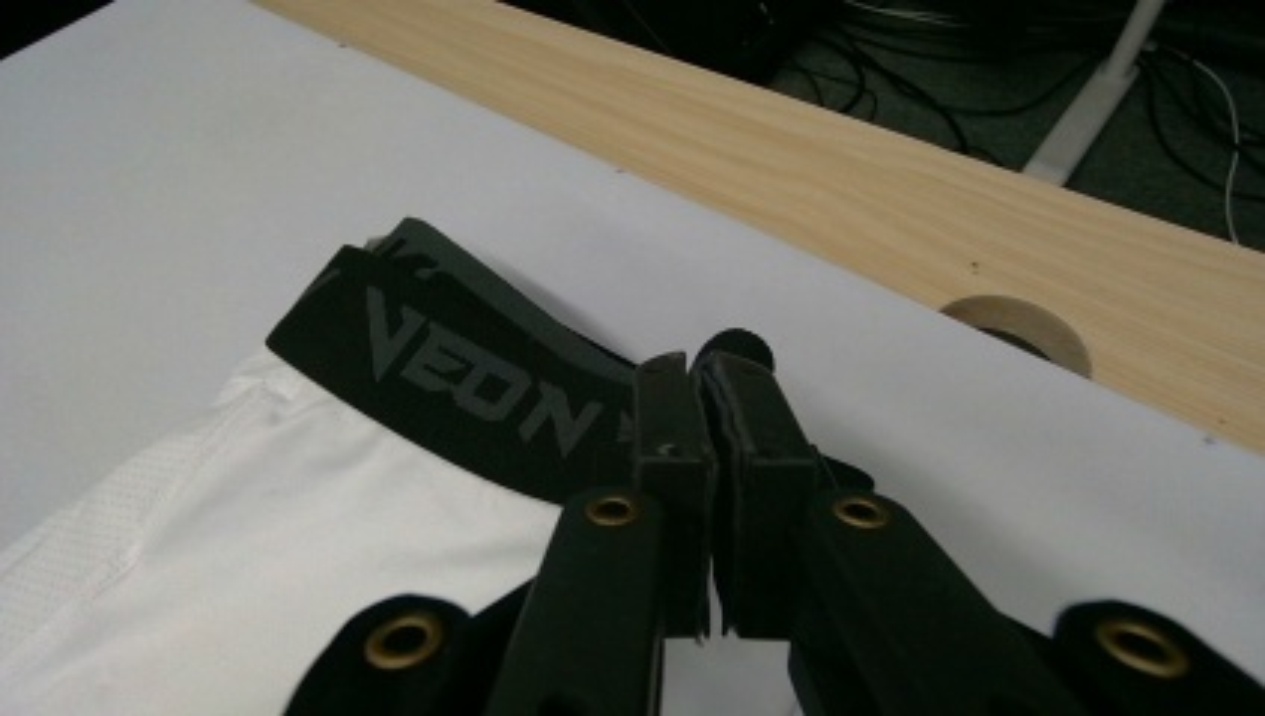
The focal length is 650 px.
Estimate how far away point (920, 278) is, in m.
0.230
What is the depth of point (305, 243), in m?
0.253
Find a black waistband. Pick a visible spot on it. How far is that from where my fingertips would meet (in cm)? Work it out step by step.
Where the fingertips would meet: pixel (683, 395), depth ~ 11.2 cm
Black waistband: pixel (410, 329), depth ~ 16.5 cm
Ahead = object depth - fingertip depth = 16.5 - 11.2 = 5.3 cm
Right of the fingertips ~ -6.5 cm
Down from the fingertips ~ -1.4 cm
Distance = sqrt(ahead**2 + right**2 + down**2) = sqrt(5.3**2 + (-6.5)**2 + (-1.4)**2) = 8.5 cm
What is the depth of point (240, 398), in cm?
21.1
